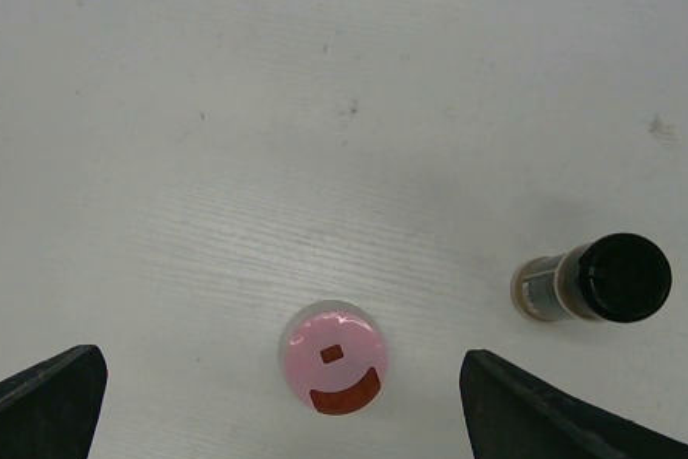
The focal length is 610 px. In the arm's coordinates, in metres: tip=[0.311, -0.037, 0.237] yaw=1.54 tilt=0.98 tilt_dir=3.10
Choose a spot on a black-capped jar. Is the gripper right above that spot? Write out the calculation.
Black-capped jar: pixel (614, 278)
Going straight down, the gripper lands at: (291, 355)
Gap right in the image ~ 0.142 m
Gap up in the image ~ 0.034 m
Image right, in the arm's axes = (cos(yaw), sin(yaw)) = (cos(1.54), sin(1.54)) = (0.031, 1.000)
Image up, in the arm's axes = (-sin(yaw), cos(yaw)) = (-1.000, 0.031)
Move = gap right * image right + gap up * image up = 0.142 * (0.031, 1.000) + 0.034 * (-1.000, 0.031) = (-0.030, 0.143) m
Goal = tip + move = (0.311, -0.037) + (-0.030, 0.143) = (0.281, 0.106) m
Distance to move = sqrt((-0.030)**2 + 0.143**2) = 0.146 m
Lined up (within 0.02 m)? 0.146 >= 0.02, so no
